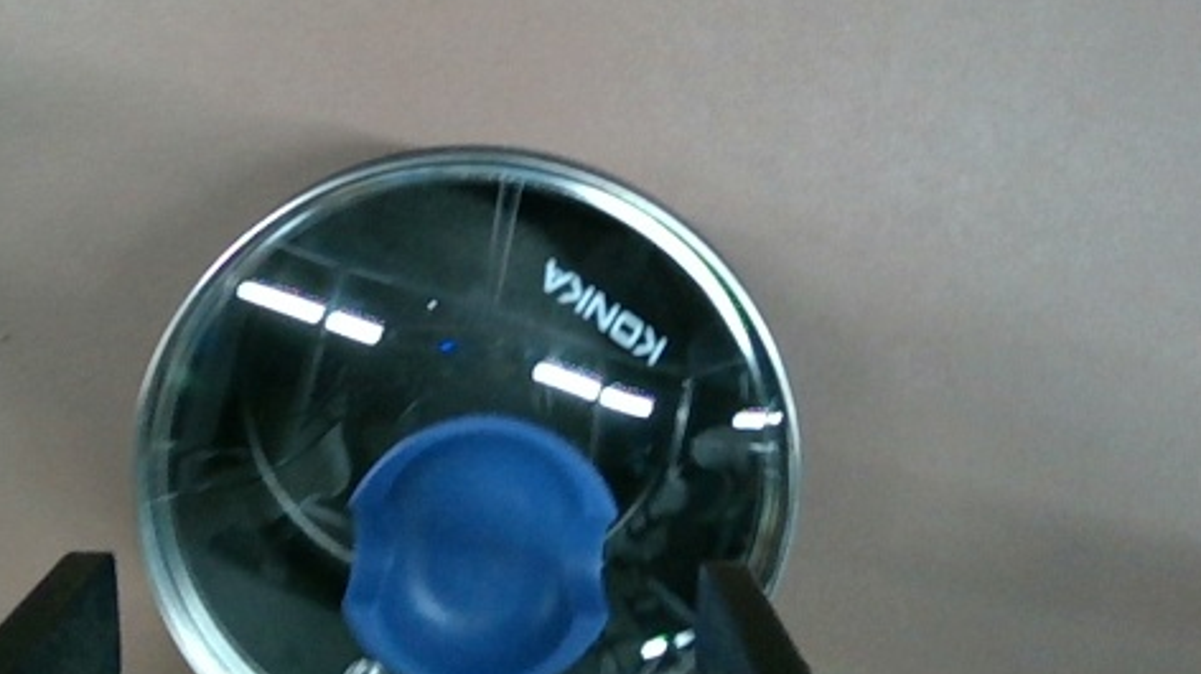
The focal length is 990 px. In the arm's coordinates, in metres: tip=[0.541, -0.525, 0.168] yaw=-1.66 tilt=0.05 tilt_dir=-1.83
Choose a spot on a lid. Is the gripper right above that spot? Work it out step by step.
Lid: at (499, 291)
Going straight down, the gripper lands at: (412, 528)
Offset right in the picture ≈ 0.024 m
Offset up in the picture ≈ 0.039 m
Picture right, in the arm's axes = (cos(yaw), sin(yaw)) = (cos(-1.66), sin(-1.66)) = (-0.089, -0.996)
Picture up, in the arm's axes = (-sin(yaw), cos(yaw)) = (0.996, -0.089)
Move = offset right · picture right + offset up · picture up = 0.024 · (-0.089, -0.996) + 0.039 · (0.996, -0.089) = (0.037, -0.027) m
Goal = tip + move = (0.541, -0.525) + (0.037, -0.027) = (0.578, -0.552) m
Distance to move = √(0.037² + (-0.027)²) = 0.046 m
Lined up (within 0.02 m)? 0.046 ≥ 0.02, so no
